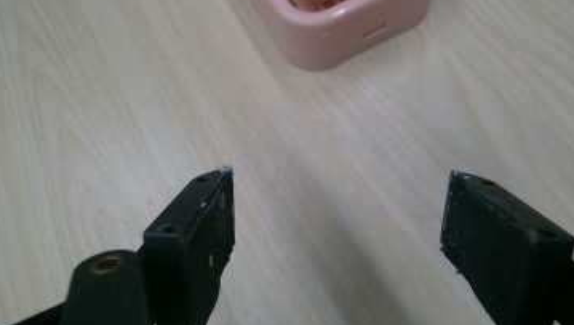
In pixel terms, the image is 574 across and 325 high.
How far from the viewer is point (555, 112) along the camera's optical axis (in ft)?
0.523

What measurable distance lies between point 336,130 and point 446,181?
2.24 inches

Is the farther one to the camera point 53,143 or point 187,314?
point 53,143

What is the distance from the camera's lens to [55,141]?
191 mm

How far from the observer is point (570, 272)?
0.209 ft

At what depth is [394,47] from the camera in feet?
0.595

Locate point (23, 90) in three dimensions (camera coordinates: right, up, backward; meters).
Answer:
(-0.150, 0.041, -0.205)

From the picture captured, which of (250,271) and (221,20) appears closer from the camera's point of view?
(250,271)

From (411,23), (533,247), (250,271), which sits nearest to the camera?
(533,247)

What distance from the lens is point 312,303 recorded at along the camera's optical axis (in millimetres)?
148

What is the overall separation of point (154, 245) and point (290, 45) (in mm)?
130

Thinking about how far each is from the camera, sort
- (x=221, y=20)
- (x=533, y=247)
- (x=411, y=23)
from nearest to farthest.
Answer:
(x=533, y=247)
(x=411, y=23)
(x=221, y=20)

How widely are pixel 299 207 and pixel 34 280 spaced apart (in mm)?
130

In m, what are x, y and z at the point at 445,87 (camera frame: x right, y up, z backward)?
(0.080, 0.038, -0.171)

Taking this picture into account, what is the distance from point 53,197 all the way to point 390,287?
17.0 centimetres

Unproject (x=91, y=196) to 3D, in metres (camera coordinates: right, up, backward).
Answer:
(-0.097, -0.017, -0.178)

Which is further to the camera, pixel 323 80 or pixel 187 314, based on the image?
pixel 323 80

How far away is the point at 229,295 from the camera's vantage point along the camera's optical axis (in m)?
0.153

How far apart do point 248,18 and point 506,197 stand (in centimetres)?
16.7

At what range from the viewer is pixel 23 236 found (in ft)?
0.578

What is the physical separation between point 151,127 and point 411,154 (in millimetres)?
133

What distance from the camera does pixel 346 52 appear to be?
0.575 feet

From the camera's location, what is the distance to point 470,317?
138 millimetres
